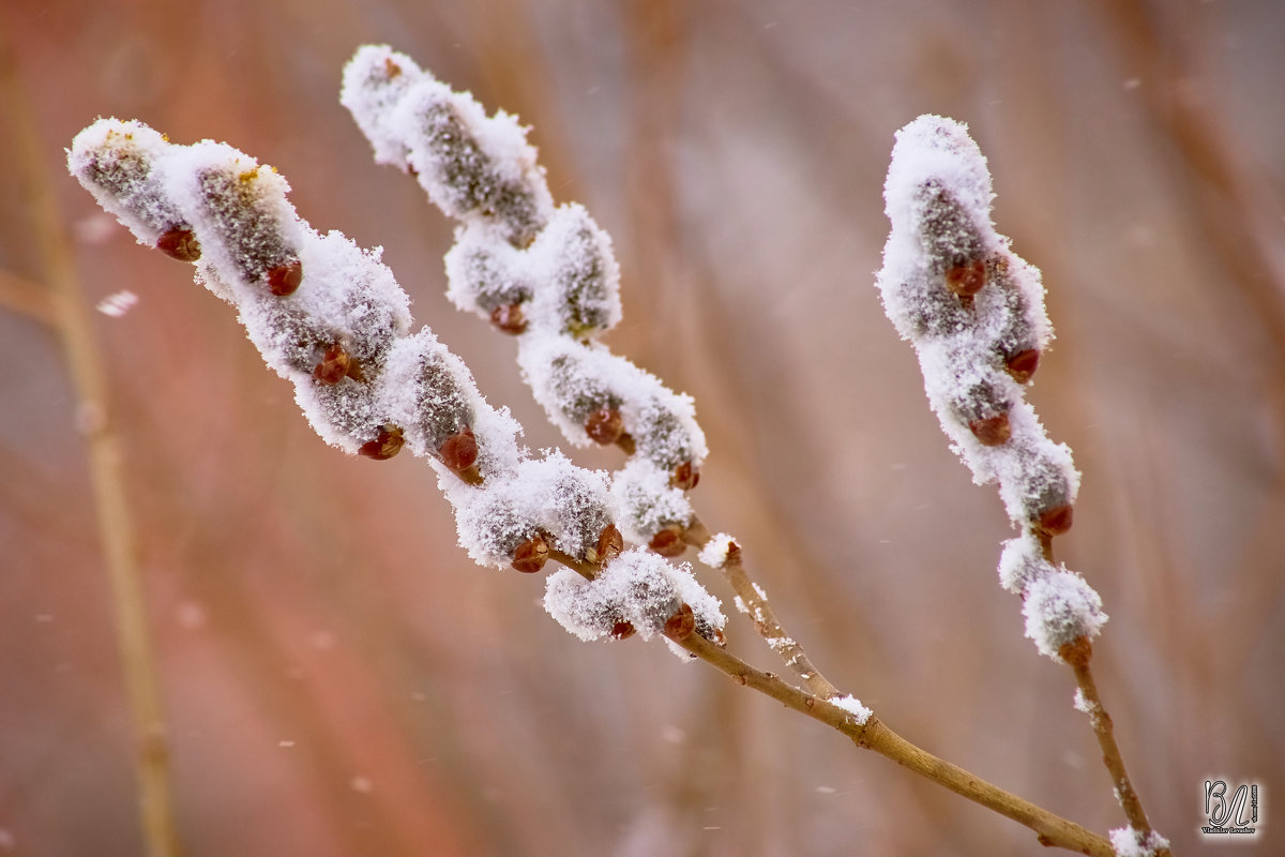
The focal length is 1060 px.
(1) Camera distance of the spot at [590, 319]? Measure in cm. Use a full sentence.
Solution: In this image, the depth of the spot at [590, 319] is roughly 11.6 centimetres.
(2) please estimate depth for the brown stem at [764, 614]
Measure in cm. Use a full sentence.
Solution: The camera is separated from the brown stem at [764, 614] by 11.0 centimetres.
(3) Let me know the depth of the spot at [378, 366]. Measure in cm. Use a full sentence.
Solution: The camera's distance to the spot at [378, 366] comes out to 9.8 centimetres.
